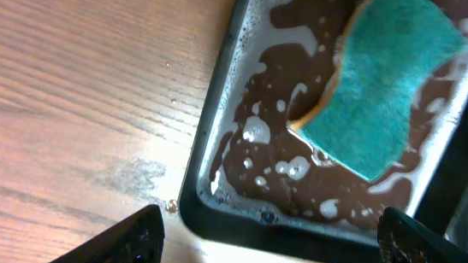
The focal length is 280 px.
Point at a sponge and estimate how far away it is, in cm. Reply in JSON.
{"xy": [381, 76], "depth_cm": 17.8}
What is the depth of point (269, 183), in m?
0.21
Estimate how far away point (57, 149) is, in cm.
19.6
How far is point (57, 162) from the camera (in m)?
0.20
